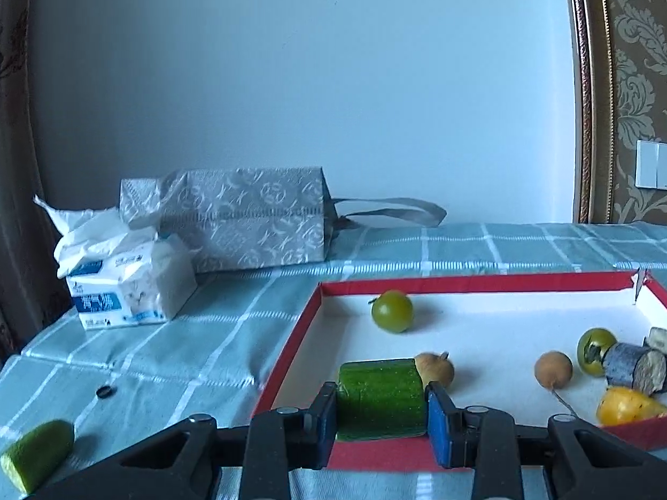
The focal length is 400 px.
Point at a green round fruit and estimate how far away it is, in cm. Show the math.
Location: (393, 311)
Endpoints: (392, 289), (392, 334)
Apparent span = 334 - 289 = 45 px
Actual span: about 3.7 cm
Depth = focal length * actual span / apparent span = 400 * 3.7 / 45 = 32.9 cm
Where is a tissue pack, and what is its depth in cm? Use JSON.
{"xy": [125, 282], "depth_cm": 35.4}
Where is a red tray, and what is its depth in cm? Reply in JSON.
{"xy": [472, 282], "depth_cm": 35.7}
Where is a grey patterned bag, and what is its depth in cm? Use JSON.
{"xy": [242, 223], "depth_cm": 47.8}
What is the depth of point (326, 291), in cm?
36.7
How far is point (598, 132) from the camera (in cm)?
58.5
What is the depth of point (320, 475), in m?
0.209
